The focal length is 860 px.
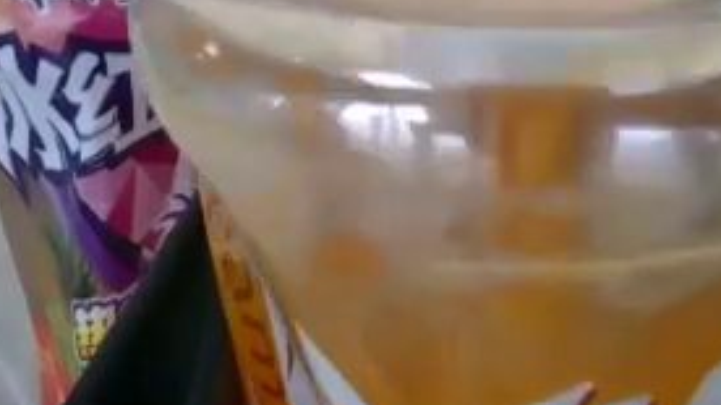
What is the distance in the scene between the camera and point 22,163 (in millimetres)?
152

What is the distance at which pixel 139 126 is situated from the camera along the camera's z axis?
14.2 centimetres

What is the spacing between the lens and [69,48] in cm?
13.0

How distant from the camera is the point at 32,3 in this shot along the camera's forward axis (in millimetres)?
126

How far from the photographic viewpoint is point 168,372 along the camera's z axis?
0.091 m

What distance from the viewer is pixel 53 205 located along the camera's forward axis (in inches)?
6.06

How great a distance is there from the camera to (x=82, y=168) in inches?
5.73

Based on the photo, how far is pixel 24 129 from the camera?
144mm

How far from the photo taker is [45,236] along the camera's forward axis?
16.0cm
